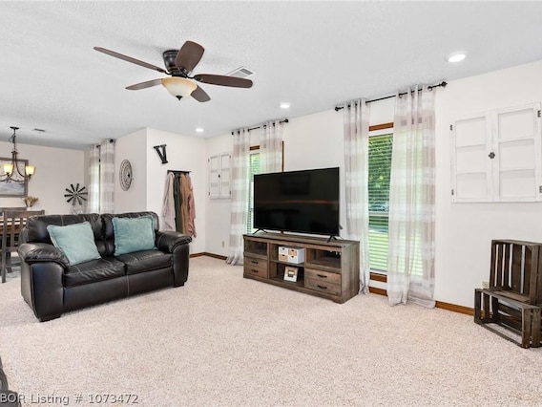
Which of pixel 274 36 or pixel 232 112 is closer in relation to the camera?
pixel 274 36

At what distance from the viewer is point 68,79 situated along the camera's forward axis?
322cm

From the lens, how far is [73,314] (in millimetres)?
3036

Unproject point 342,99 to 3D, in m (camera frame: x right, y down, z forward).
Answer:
(0.92, -1.34, 3.81)

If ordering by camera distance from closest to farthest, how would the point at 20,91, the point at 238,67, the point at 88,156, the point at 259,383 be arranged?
1. the point at 259,383
2. the point at 238,67
3. the point at 20,91
4. the point at 88,156

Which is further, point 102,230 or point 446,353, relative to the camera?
point 102,230

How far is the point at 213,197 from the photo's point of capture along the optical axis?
5.99 metres

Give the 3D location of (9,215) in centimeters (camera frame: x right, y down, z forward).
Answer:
(-377, 17, 429)

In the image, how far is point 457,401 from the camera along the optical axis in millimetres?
1725

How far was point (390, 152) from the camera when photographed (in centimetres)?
368

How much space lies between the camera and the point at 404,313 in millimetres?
3061

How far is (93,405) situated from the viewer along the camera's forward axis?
1.70 metres

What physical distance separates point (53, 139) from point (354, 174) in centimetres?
614

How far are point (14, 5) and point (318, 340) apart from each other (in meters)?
3.28

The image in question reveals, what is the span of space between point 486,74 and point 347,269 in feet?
8.17

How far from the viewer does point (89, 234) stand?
354 cm

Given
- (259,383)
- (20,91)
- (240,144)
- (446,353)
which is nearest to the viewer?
(259,383)

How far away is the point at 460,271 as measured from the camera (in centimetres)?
313

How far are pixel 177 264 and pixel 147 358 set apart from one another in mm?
1767

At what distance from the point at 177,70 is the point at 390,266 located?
3.01 m

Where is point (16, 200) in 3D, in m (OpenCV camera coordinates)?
(-5.55, -0.08, 6.52)

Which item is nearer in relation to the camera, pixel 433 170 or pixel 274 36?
pixel 274 36

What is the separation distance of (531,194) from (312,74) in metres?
2.35
